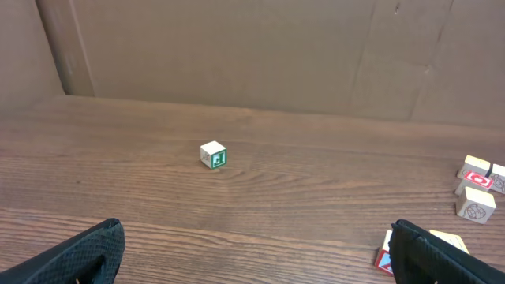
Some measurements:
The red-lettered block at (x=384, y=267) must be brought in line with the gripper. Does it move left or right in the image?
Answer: left
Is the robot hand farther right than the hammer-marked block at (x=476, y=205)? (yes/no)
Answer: no
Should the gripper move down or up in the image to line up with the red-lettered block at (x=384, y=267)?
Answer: down
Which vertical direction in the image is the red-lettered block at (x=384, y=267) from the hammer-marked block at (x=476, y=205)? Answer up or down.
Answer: down
